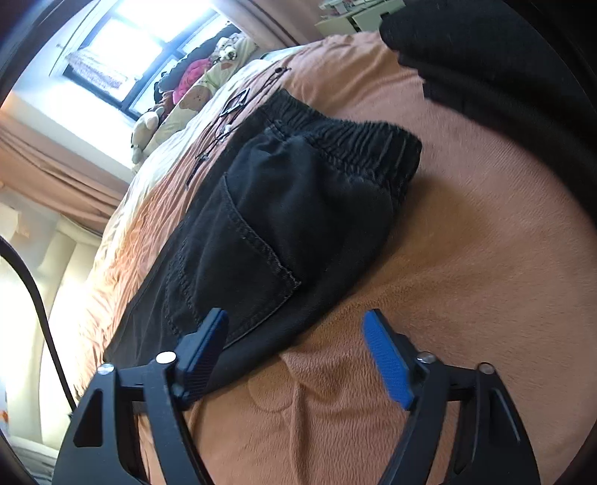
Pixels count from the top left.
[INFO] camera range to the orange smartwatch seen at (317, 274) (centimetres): can't see any orange smartwatch
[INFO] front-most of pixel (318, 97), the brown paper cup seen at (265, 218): no brown paper cup visible
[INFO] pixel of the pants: (283, 209)
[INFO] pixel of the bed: (485, 262)
